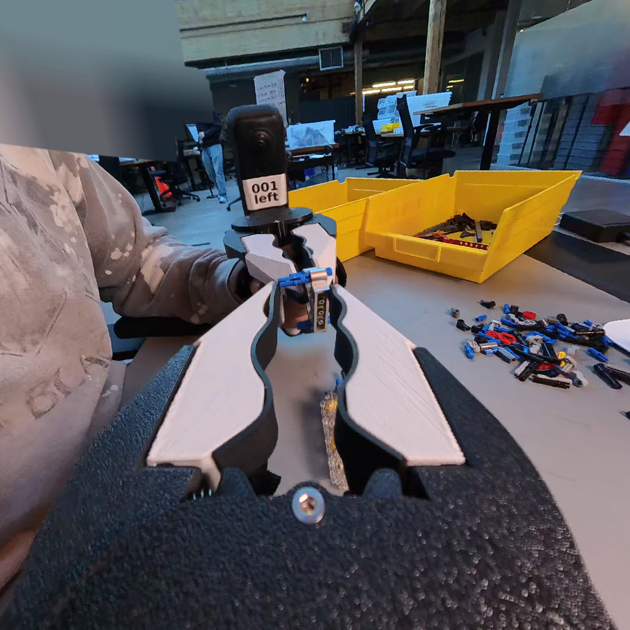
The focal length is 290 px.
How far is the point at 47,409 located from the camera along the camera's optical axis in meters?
0.204

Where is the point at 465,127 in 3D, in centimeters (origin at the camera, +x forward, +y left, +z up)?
(395.2, -199.0, 248.8)

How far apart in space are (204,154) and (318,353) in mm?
5451

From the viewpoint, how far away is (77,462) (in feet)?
0.682

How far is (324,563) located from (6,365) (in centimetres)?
24.2

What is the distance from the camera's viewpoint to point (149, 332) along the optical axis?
0.381 metres

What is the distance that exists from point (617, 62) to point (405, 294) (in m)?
5.467

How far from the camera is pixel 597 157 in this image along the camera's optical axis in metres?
3.979

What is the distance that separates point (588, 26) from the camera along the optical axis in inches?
147.02

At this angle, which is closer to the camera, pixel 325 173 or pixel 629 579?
pixel 629 579

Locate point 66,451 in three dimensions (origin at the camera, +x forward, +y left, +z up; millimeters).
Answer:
(203, 176, -97)

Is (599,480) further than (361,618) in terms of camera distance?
Yes

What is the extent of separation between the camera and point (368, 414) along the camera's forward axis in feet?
0.240

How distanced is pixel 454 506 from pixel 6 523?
0.246 metres

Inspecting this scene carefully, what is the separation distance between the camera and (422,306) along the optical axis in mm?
379

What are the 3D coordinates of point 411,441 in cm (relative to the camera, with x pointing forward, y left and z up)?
(6.7, -2.2, -2.9)

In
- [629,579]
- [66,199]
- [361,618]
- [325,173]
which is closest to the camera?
[361,618]

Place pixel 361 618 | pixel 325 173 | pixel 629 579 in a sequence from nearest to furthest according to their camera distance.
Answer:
pixel 361 618
pixel 629 579
pixel 325 173

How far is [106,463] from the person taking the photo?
0.198ft

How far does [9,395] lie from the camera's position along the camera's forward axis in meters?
0.185

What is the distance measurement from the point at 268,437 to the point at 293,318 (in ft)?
0.689

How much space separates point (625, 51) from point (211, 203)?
18.445 feet

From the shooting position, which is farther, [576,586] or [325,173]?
[325,173]
